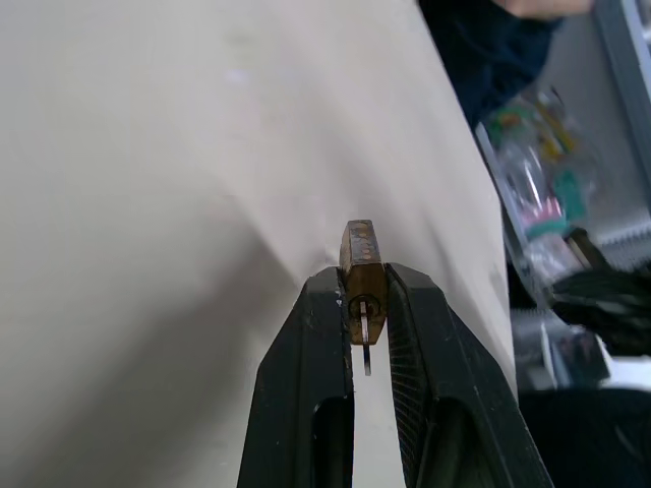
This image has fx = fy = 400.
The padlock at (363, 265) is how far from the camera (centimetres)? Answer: 9.6
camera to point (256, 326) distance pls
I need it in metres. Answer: 0.099
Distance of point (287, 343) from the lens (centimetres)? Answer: 6.9
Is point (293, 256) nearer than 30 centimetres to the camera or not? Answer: Yes.
